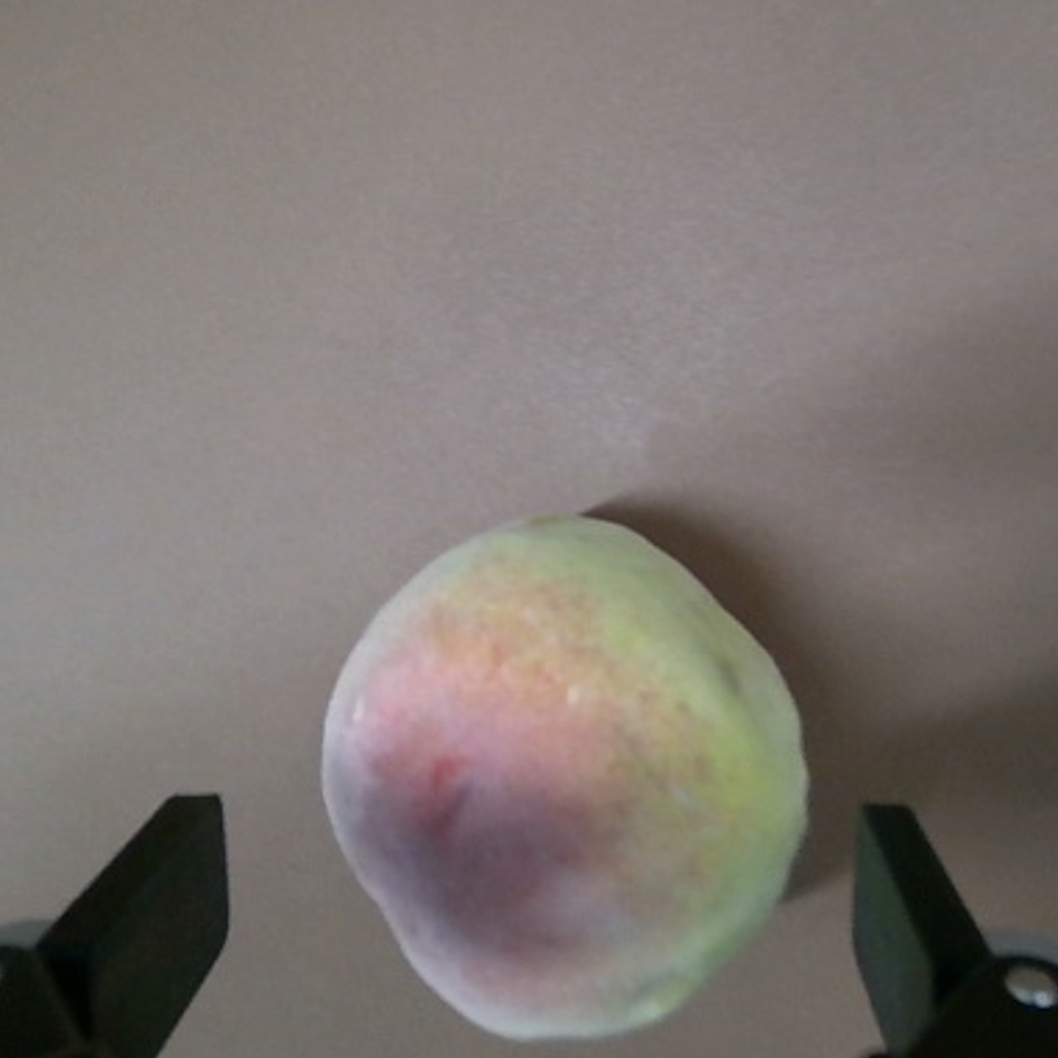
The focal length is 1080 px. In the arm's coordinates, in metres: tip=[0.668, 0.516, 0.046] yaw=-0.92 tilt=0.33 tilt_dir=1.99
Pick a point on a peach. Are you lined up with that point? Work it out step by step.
Peach: pixel (566, 758)
Going straight down, the gripper lands at: (548, 828)
Error right in the picture ~ 0.010 m
Error up in the picture ~ 0.018 m
Picture right, in the arm's axes = (cos(yaw), sin(yaw)) = (cos(-0.92), sin(-0.92)) = (0.606, -0.796)
Picture up, in the arm's axes = (-sin(yaw), cos(yaw)) = (0.796, 0.606)
Move = error right * picture right + error up * picture up = 0.010 * (0.606, -0.796) + 0.018 * (0.796, 0.606) = (0.020, 0.003) m
Target = tip + move = (0.668, 0.516) + (0.020, 0.003) = (0.688, 0.519) m
Distance to move = sqrt(0.020**2 + 0.003**2) = 0.02022 m
Lined up (within 0.02 m)? 0.02022 >= 0.02, so no
